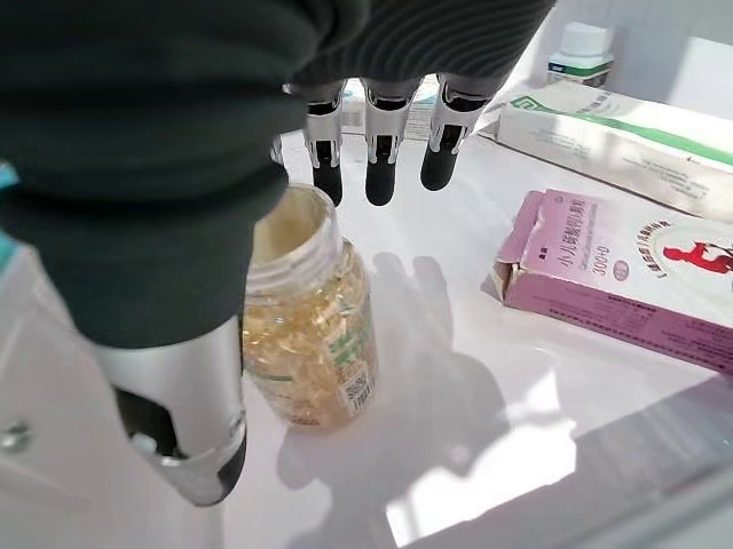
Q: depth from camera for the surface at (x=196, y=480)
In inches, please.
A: Depth: 3.1 in.
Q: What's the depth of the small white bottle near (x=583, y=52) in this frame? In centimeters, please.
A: Approximately 31.1 cm.
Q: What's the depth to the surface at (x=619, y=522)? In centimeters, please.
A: 13.4 cm.
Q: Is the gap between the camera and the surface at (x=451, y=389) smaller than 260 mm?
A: yes
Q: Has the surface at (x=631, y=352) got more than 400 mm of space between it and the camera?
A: no
